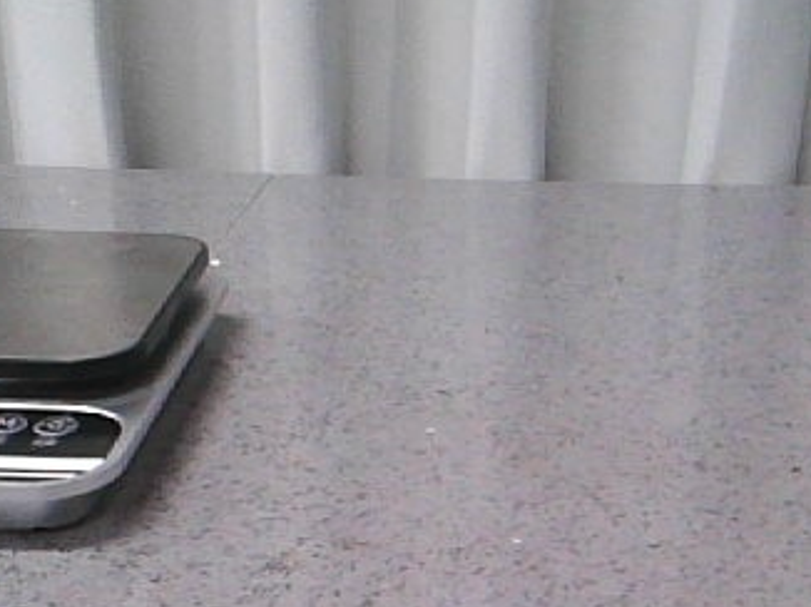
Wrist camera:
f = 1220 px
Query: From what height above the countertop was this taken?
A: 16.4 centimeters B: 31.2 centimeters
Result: A
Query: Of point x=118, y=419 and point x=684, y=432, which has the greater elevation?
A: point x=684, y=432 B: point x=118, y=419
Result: B
